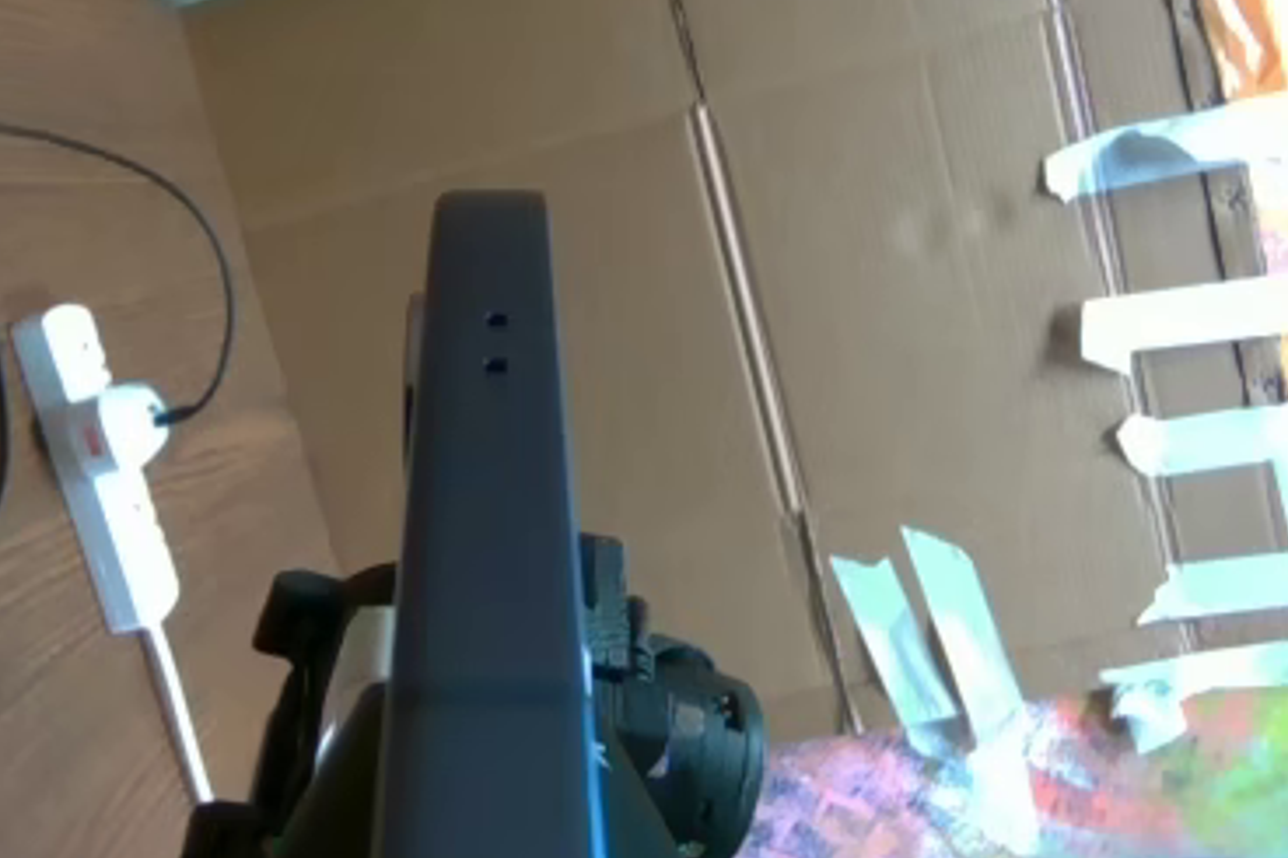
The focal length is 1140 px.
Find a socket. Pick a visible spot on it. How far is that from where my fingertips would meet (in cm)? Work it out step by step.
Where the fingertips would meet: at (489, 740), depth ≈ 9.5 cm
Socket: at (106, 495), depth ≈ 69.9 cm
Ahead = object depth − fingertip depth = 69.9 − 9.5 = 60.4 cm
Right of the fingertips ≈ -24.1 cm
Down from the fingertips ≈ 6.3 cm
Total distance = √(ahead² + right² + down²) = √(60.4² + (-24.1)² + 6.3²) = 65.3 cm
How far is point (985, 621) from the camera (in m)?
1.030
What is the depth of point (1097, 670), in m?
1.023
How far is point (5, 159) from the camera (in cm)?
72.5
